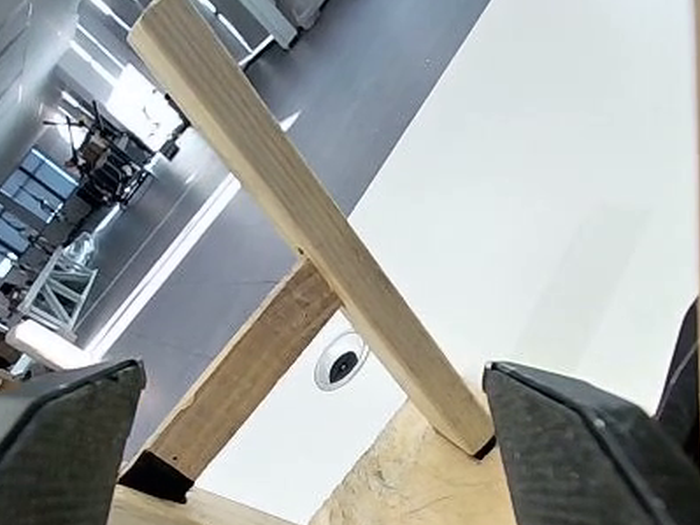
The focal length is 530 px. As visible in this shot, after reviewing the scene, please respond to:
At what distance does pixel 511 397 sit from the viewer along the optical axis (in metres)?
0.09

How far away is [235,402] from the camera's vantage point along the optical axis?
211mm

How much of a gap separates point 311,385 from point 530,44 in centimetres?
34.0

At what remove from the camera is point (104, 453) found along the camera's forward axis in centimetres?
8.0

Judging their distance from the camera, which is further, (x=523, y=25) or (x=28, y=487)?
(x=523, y=25)

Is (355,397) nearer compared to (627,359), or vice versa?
(627,359)

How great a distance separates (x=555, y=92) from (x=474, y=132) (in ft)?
0.22

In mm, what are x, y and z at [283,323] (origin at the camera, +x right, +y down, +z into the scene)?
(-27, 25, 212)

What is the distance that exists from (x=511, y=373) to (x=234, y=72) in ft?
0.45

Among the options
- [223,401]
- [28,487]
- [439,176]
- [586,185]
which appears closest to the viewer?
[28,487]

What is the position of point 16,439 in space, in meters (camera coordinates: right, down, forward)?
(-0.040, 0.021, 0.060)

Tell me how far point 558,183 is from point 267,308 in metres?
0.22

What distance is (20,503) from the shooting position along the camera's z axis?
0.06 metres

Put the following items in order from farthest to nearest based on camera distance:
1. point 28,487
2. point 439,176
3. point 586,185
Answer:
point 439,176 → point 586,185 → point 28,487

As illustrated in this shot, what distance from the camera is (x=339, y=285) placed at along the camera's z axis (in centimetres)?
20.3

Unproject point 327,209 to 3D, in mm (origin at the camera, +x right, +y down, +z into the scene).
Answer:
(-8, -18, 197)

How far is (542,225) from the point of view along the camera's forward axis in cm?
33.1

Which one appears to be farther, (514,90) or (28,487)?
(514,90)

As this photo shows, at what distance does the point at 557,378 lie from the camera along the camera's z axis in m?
0.08

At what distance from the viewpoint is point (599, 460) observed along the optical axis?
0.06 m

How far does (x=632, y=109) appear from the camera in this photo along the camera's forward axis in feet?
1.14

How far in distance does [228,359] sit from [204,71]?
0.337 ft

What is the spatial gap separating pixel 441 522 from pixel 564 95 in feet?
1.02
